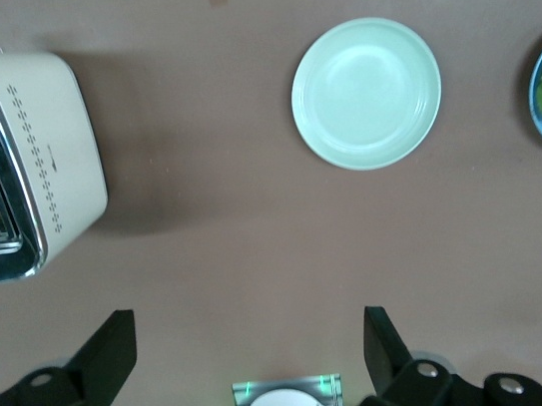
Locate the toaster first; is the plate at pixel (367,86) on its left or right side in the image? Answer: right
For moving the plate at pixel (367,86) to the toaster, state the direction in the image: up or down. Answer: down
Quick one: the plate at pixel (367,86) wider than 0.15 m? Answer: Yes
